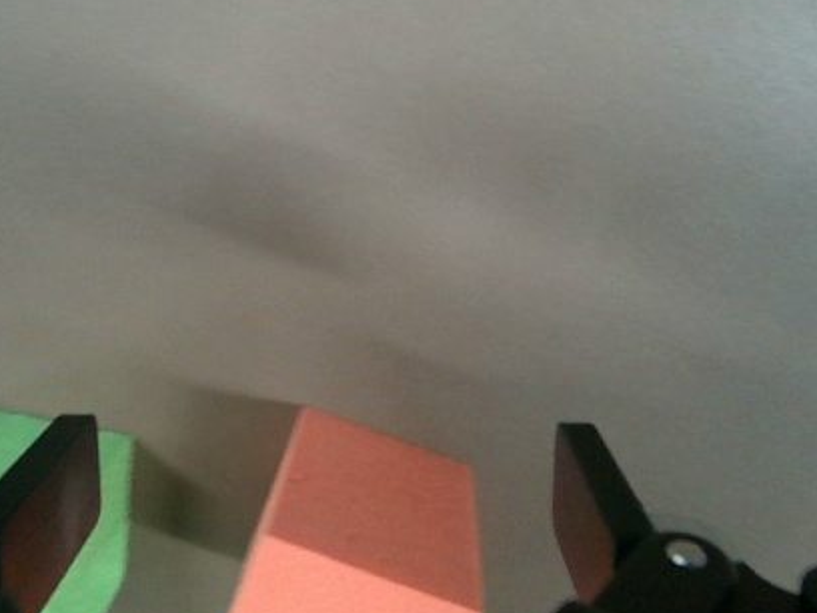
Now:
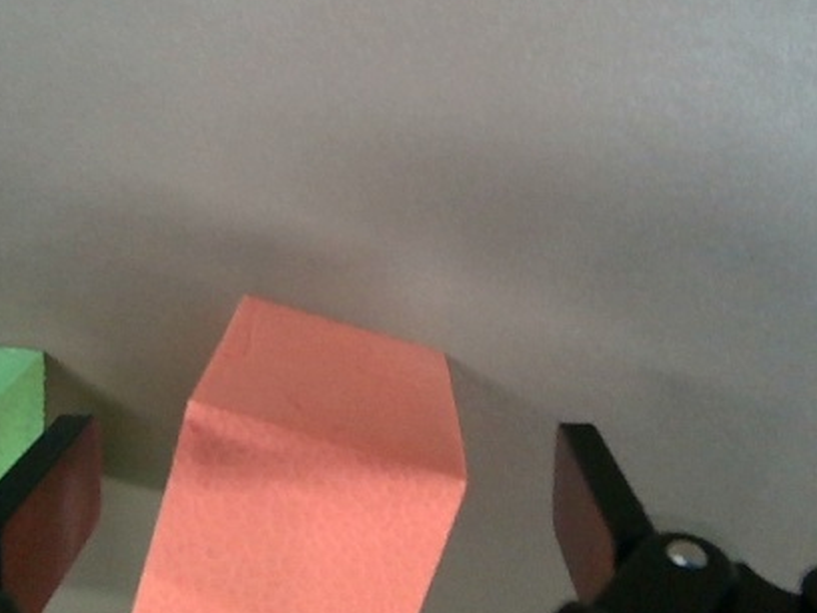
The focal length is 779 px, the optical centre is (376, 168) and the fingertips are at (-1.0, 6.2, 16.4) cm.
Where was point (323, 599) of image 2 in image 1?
out of view
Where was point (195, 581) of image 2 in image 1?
out of view
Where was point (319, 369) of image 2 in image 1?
[365, 492]
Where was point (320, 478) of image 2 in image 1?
[364, 603]
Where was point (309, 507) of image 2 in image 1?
out of view
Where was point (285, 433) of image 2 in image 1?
[337, 564]
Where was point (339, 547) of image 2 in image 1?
out of view
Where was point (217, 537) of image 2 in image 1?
out of view
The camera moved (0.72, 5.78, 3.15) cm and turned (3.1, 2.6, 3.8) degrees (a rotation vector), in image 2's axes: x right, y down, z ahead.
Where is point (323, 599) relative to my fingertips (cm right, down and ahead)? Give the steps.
In image 1: out of view, so can't triangulate
Estimated depth ≈ 16.6 cm
Right of the camera = (x − centre x) × depth / focal length = (323 − 376) × 16.6 / 779 = -1.1 cm
Down from the camera = (y − centre y) × depth / focal length = (599 − 168) × 16.6 / 779 = 9.2 cm
Offset = (right, down, depth) − fingertips = (-1.1, 9.2, 16.6) − (-1.0, 6.2, 16.4) = (-0.1, 3.0, 0.2) cm
If I closed now, would that point be between the fingertips? no
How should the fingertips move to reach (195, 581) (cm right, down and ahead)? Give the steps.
In image 1: out of view, so can't triangulate
Estimated depth ≈ 16.5 cm
Right of the camera = (x − centre x) × depth / focal length = (195 − 376) × 16.5 / 779 = -3.8 cm
Down from the camera = (y − centre y) × depth / focal length = (581 − 168) × 16.5 / 779 = 8.7 cm
Offset = (right, down, depth) − fingertips = (-3.8, 8.7, 16.5) − (-1.0, 6.2, 16.4) = (-2.8, 2.5, 0.1) cm
If I closed now, would that point be between the fingertips? no
